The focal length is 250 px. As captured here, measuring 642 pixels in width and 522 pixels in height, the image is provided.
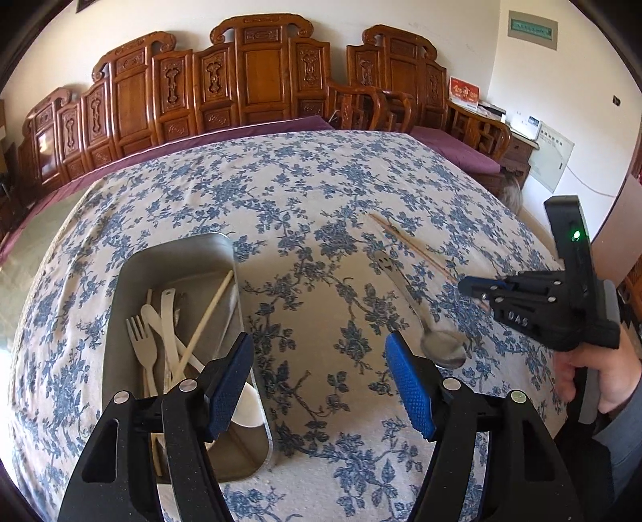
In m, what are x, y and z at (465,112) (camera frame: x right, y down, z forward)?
(0.874, -0.971, 1.066)

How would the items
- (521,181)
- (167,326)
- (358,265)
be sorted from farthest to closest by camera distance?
(521,181) > (358,265) > (167,326)

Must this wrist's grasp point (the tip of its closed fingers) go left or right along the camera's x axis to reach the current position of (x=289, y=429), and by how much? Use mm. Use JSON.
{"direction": "left", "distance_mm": 24}

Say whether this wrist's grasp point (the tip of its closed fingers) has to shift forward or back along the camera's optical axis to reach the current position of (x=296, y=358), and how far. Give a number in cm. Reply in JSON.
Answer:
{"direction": "forward", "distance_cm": 7.1}

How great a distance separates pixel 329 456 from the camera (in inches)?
5.80

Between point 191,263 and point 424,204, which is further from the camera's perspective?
point 424,204

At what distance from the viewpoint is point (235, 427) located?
159mm

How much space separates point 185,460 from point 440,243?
0.350 m

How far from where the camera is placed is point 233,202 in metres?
0.344

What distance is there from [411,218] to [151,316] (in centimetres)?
35.6

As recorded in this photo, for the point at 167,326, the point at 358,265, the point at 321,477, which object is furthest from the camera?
the point at 358,265

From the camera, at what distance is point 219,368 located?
3.39 inches

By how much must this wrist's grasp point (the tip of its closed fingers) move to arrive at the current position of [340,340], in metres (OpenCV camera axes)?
(0.018, 0.026, 0.085)

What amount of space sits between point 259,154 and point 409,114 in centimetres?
58.8

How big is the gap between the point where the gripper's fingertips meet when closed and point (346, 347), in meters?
0.089

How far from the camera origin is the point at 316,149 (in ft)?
1.676

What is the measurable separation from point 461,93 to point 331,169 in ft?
5.177

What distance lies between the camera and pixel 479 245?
32.2cm

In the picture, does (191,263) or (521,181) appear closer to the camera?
(191,263)

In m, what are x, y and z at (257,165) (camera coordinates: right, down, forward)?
(-0.125, -0.214, 0.445)

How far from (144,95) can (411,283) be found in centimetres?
143.3

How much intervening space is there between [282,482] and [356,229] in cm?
29.4

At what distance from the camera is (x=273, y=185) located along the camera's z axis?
1.281 ft

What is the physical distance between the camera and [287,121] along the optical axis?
3.456 feet

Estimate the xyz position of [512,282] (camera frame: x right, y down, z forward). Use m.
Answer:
(0.195, 0.010, 0.194)

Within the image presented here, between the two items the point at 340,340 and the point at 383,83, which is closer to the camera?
the point at 340,340

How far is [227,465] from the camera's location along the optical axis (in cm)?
13.6
